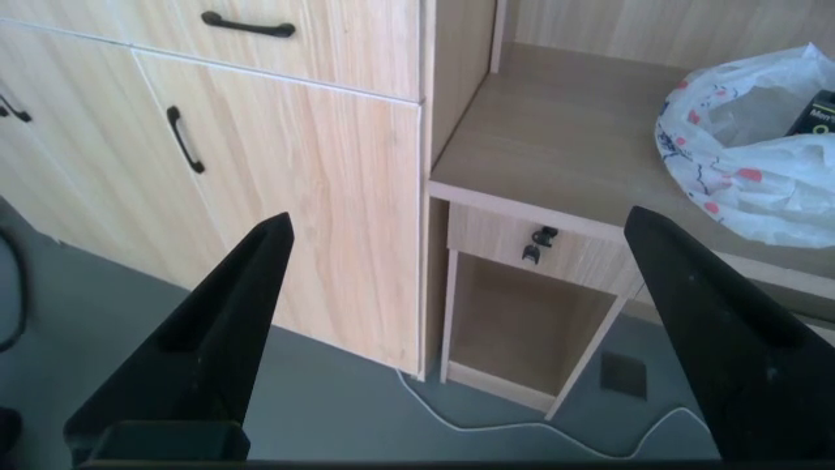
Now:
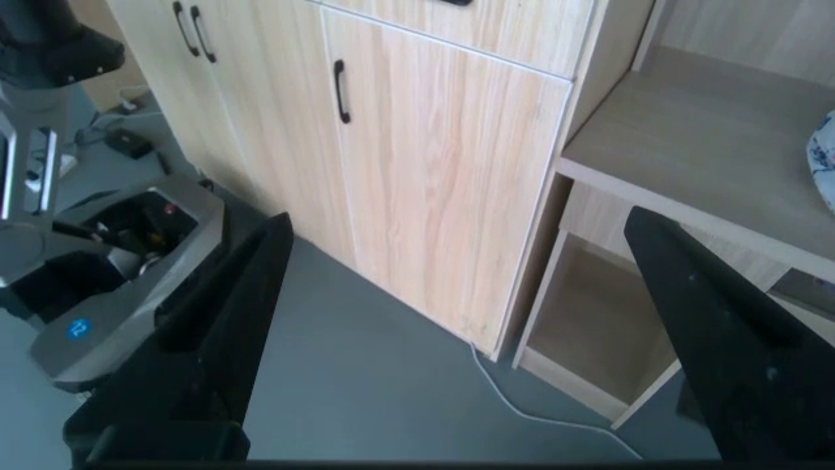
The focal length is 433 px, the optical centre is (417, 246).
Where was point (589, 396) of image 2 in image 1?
[518, 395]
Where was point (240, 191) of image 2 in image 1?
[111, 255]
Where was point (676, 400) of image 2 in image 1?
[598, 376]
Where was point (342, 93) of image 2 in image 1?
[185, 141]
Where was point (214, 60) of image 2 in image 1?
[29, 119]
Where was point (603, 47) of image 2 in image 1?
[446, 63]
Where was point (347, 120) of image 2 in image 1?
[201, 169]
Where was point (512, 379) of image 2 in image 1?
[442, 395]
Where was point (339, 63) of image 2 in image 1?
[173, 110]
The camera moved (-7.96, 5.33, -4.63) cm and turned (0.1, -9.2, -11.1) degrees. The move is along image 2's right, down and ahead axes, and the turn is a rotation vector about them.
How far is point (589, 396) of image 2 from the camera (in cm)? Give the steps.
Match in image 1: (518, 395)
Lens distortion: small
Corrected for the turn = (518, 395) rotated by (-0.1, 9.2, 11.1) degrees = (561, 427)
Disparity in y = 427 - 396 = 31 px
Pixels from centre = 427 - 246 = 181 px
Depth = (focal length × move down - pixels from centre × move ahead) / disparity = (433 × 5.33 - 181 × (-4.63)) / 31 = (2307.89 - (-838.03)) / 31 = 3145.92 / 31 = 101.5 cm
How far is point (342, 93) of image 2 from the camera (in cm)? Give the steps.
Match in image 1: (185, 141)
Lens distortion: small
Corrected for the turn = (185, 141) rotated by (-0.1, 9.2, 11.1) degrees = (290, 115)
Disparity in x = 290 - 342 = -52 px
Pixels from centre = 290 - 417 = -127 px
Depth = (focal length × move right - pixels from centre × move ahead) / disparity = (433 × (-7.96) - (-127) × (-4.63)) / (-52) = (-3446.68 - 588.01) / (-52) = -4034.69 / (-52) = 77.6 cm
